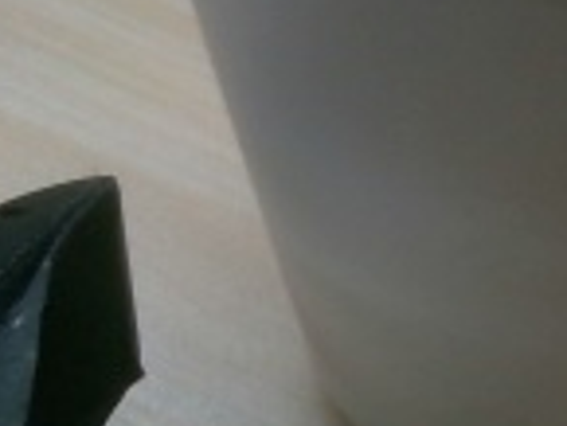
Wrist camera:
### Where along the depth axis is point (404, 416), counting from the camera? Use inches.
The camera is 4.5 in from point (404, 416).

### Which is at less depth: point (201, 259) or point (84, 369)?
Point (84, 369) is the nearer one.

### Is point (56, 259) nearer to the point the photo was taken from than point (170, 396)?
yes

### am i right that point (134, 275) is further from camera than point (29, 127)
no

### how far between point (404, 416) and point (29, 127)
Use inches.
4.2 in or so.

